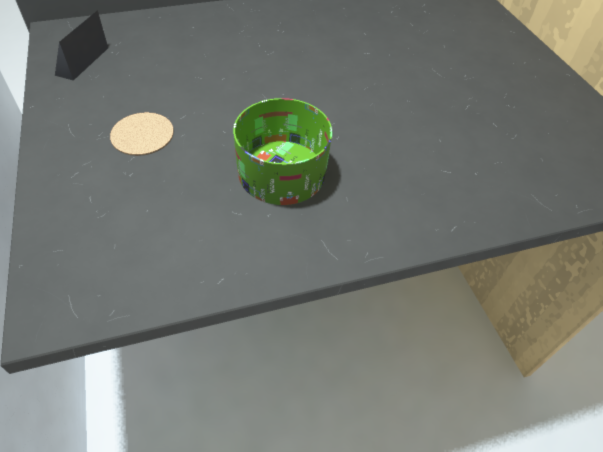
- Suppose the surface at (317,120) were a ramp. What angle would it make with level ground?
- 89 deg.
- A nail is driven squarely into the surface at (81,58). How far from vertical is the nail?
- 90 deg.
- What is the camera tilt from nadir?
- 38 deg.
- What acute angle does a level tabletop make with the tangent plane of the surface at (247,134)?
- 88 deg.
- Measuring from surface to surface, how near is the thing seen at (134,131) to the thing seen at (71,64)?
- 161 millimetres.
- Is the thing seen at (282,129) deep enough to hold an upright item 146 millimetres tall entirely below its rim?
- No.
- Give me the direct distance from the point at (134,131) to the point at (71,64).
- 208 millimetres.
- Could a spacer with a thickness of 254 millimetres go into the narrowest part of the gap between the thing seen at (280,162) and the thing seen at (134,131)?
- No.
